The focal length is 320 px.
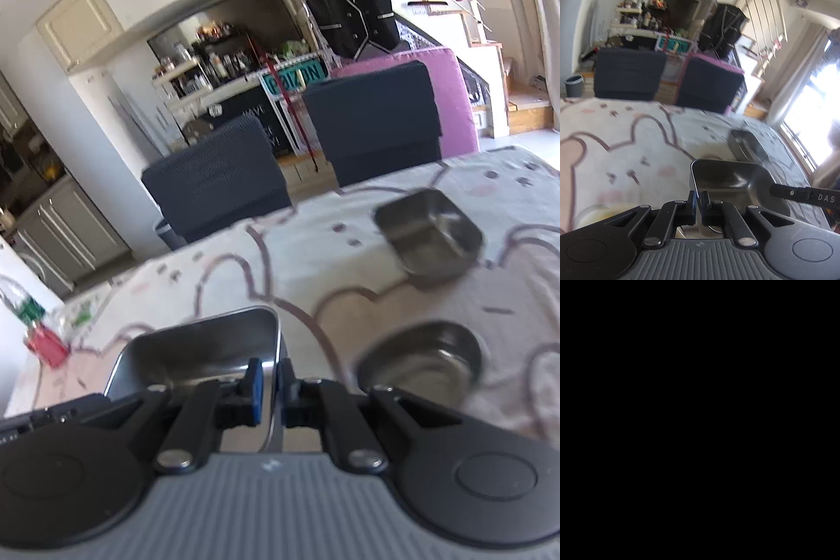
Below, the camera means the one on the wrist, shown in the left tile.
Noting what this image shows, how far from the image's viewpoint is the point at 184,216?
0.959 m

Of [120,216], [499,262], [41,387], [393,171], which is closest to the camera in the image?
[499,262]

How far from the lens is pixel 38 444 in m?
0.048

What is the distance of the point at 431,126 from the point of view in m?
0.813

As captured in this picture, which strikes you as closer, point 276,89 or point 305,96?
point 305,96

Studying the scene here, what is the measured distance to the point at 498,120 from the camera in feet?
5.497

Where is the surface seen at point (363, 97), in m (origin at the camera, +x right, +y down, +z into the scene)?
(0.241, -0.521, 0.786)

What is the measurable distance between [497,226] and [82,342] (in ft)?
2.423

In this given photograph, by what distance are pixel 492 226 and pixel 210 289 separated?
425mm

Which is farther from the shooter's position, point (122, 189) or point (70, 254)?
point (70, 254)

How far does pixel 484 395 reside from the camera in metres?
0.232

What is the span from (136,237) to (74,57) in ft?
4.866

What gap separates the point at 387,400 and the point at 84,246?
286.9cm

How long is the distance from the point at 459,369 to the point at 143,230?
2.412 meters

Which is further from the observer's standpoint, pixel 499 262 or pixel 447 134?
pixel 447 134

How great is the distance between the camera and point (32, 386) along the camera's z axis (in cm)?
52.2

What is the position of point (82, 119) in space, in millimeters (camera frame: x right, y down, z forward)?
(-1278, -1073, 1613)

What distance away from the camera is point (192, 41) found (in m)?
1.619

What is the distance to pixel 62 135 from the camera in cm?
166.1

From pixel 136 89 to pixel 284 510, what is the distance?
2.658 meters

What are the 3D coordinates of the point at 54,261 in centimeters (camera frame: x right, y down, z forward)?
(-208.6, -19.1, 243.3)

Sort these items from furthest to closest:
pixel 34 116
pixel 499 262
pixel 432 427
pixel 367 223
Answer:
pixel 34 116 > pixel 367 223 > pixel 499 262 > pixel 432 427

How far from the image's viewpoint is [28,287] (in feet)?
3.432
